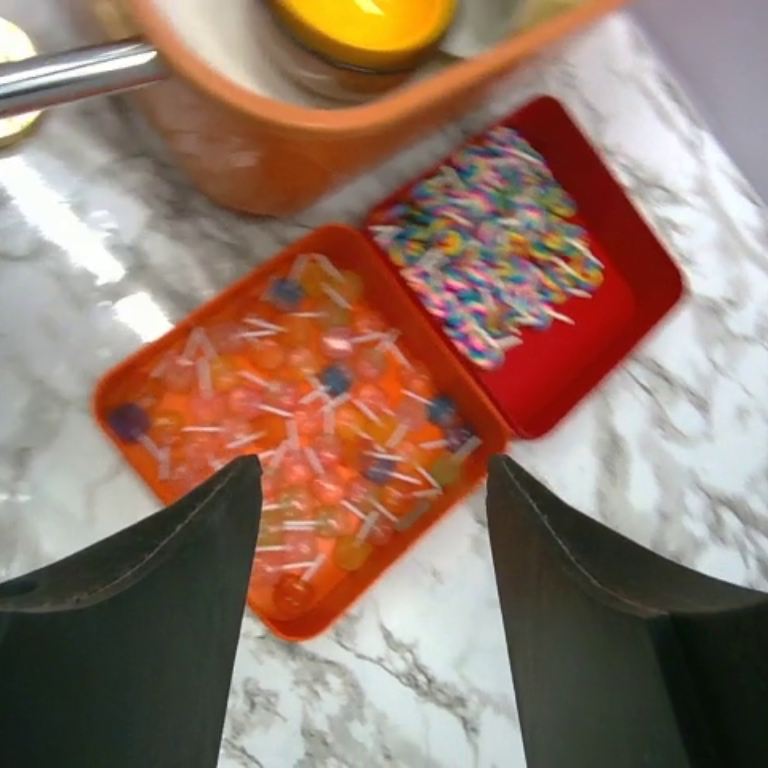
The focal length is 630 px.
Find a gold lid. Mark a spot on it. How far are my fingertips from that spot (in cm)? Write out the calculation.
Where the fingertips would meet: at (372, 470), depth ≈ 14.9 cm
Gold lid: at (384, 36), depth ≈ 35.6 cm
Ahead = object depth - fingertip depth = 35.6 - 14.9 = 20.7 cm
Right of the fingertips ≈ -0.1 cm
Down from the fingertips ≈ -22.0 cm
Total distance = √(ahead² + right² + down²) = √(20.7² + (-0.1)² + (-22.0)²) = 30.2 cm
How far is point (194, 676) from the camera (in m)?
0.10
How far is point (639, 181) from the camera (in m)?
0.53
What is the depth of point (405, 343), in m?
0.43
